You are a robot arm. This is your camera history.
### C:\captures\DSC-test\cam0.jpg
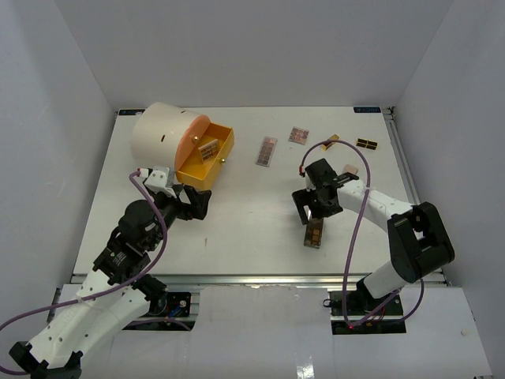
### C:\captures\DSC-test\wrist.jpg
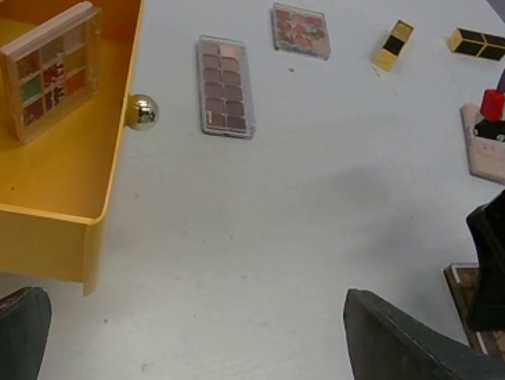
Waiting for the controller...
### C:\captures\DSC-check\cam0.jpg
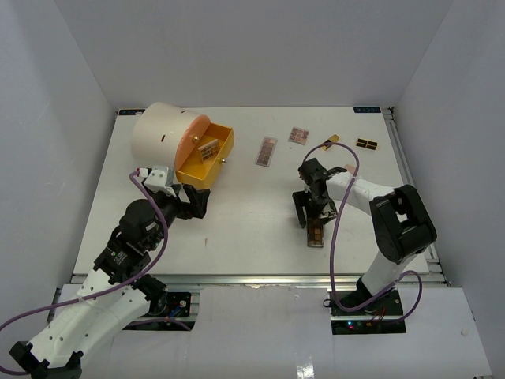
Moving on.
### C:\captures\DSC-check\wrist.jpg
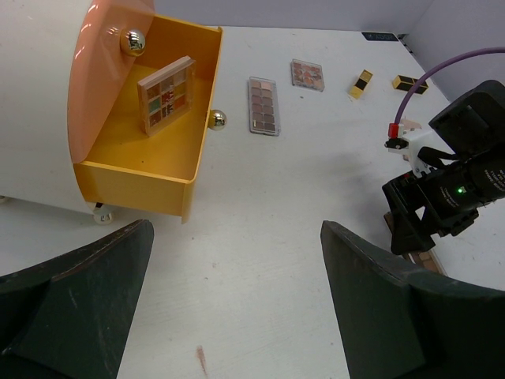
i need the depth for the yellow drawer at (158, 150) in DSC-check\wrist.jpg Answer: 34.7 cm
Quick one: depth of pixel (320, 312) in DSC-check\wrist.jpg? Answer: 40.0 cm
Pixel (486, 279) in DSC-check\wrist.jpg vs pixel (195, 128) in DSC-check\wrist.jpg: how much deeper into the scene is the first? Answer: 11.6 cm
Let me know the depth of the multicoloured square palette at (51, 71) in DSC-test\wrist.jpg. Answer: 33.2 cm
